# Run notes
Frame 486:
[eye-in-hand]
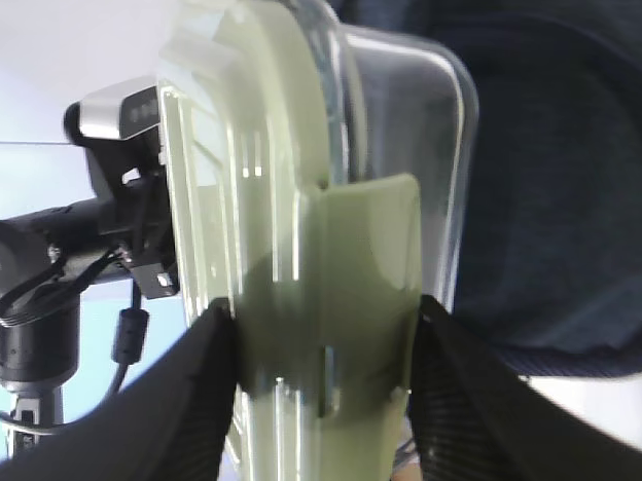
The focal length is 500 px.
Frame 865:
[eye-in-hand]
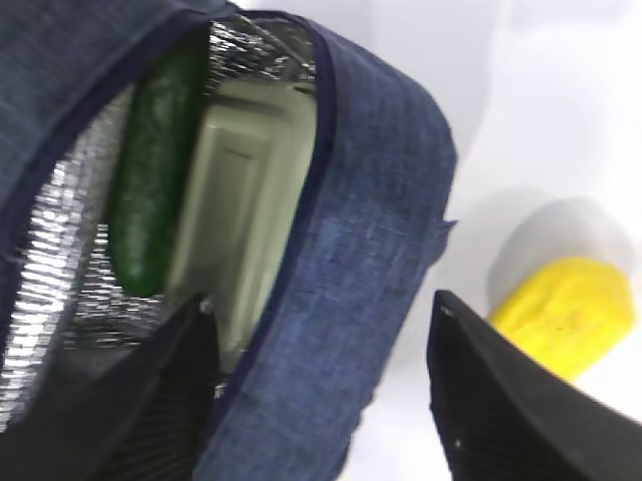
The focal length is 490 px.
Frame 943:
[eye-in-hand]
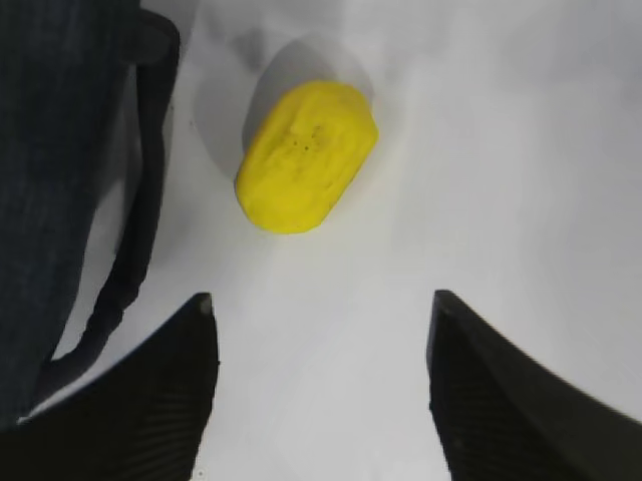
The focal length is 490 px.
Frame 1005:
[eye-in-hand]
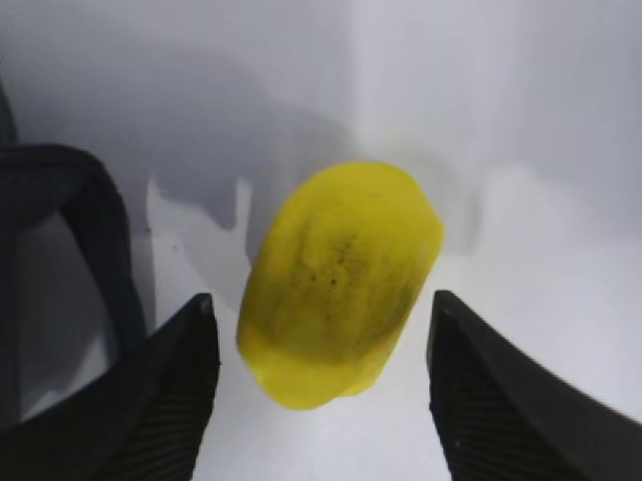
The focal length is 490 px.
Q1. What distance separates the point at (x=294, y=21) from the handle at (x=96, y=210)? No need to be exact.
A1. 9 centimeters

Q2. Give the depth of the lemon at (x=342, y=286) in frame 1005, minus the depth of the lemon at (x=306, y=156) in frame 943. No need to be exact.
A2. -7 centimeters

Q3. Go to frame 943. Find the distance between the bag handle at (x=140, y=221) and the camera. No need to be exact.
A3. 24 centimeters

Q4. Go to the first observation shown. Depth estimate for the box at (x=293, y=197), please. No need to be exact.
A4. 9 centimeters

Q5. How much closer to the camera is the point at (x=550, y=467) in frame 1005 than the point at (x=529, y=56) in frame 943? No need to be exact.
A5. 15 centimeters

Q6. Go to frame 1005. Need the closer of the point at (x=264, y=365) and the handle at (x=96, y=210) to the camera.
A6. The point at (x=264, y=365)

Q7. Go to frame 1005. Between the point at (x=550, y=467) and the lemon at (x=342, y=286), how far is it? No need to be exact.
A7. 6 centimeters

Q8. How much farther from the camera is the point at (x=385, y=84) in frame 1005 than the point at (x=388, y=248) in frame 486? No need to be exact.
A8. 6 centimeters

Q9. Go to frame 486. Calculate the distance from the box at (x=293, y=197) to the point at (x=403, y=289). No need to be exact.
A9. 3 centimeters

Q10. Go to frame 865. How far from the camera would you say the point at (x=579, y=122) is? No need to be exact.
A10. 24 centimeters

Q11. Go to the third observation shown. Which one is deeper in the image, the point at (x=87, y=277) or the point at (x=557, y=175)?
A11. The point at (x=87, y=277)

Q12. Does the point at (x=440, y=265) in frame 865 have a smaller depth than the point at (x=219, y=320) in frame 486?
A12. No

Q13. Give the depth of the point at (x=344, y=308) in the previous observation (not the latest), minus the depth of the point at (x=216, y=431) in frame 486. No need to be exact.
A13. 15 centimeters

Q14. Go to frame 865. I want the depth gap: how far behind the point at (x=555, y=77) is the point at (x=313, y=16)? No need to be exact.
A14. 9 centimeters

